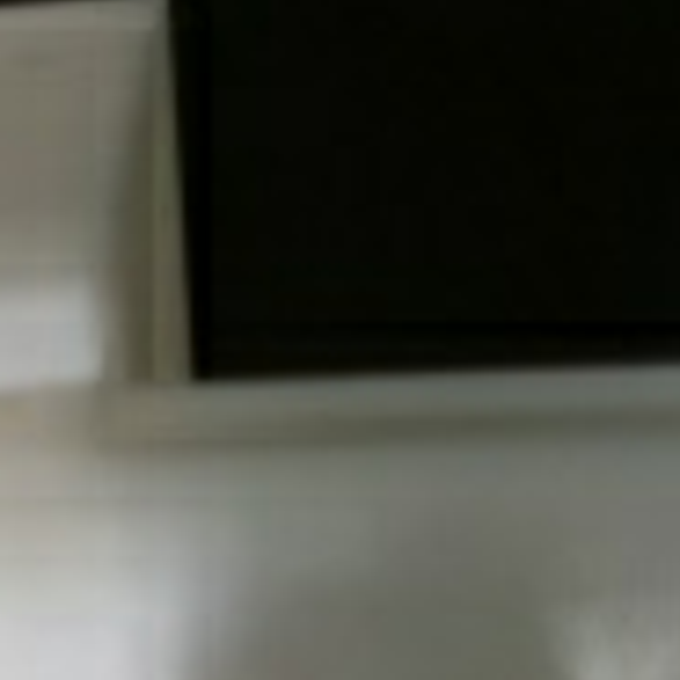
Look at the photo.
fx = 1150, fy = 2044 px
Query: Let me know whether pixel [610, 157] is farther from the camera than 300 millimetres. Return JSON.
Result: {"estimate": false}
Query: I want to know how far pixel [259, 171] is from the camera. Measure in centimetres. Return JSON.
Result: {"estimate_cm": 13.2}
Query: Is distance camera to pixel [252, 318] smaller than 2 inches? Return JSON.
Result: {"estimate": false}
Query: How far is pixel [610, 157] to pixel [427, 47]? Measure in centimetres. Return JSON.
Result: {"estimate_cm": 2.2}
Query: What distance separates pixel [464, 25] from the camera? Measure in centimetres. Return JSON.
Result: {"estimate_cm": 13.0}
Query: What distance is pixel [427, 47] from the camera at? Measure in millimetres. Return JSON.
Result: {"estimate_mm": 131}
